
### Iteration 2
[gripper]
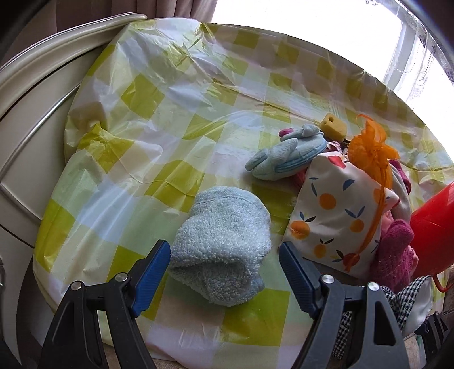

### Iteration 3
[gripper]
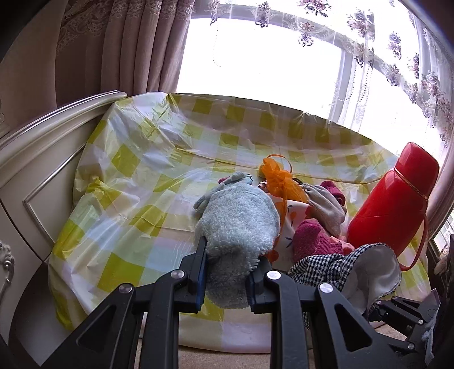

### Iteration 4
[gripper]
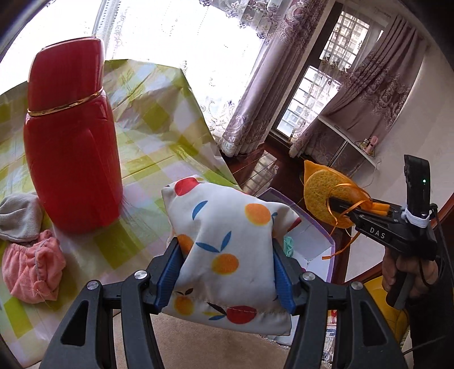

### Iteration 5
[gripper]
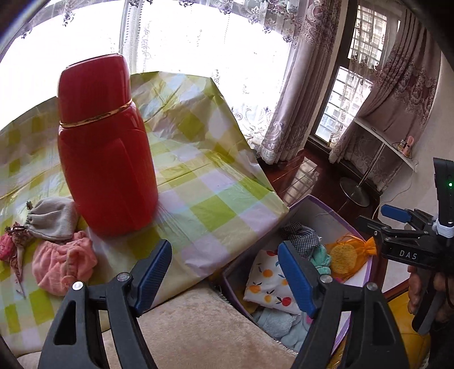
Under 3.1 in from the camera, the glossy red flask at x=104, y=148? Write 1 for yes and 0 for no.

0

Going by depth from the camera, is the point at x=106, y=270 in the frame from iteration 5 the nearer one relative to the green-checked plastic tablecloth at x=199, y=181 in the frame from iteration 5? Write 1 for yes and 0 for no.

1

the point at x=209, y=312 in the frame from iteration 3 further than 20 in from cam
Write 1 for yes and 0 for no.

0

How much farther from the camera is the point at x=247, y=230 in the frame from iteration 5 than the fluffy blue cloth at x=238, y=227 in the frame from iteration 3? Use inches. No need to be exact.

7

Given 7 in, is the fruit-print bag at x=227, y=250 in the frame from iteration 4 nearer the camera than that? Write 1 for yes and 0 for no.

1

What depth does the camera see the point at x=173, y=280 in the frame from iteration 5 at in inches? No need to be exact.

8

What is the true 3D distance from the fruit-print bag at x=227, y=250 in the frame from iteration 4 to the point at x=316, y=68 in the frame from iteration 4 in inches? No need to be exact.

87

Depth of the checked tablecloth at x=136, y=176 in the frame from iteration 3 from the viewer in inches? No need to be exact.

13

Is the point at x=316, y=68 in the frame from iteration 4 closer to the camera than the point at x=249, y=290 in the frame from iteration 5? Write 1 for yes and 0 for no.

0

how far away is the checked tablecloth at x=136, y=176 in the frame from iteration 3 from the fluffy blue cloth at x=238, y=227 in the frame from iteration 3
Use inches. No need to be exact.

12

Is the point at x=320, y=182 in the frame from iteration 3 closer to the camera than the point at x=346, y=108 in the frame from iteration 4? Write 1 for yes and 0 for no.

1

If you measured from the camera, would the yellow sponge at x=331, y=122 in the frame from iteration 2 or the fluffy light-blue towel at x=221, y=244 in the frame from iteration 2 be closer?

fluffy light-blue towel

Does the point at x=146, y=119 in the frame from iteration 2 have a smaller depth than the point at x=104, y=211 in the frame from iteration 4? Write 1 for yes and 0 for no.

0

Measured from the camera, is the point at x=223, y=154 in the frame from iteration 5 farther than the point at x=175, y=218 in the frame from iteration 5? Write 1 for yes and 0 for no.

1

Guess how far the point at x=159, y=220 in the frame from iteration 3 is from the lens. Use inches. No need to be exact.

11

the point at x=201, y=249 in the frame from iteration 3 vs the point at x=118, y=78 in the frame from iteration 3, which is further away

point at x=118, y=78 in the frame from iteration 3

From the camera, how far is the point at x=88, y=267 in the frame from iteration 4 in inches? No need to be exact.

6

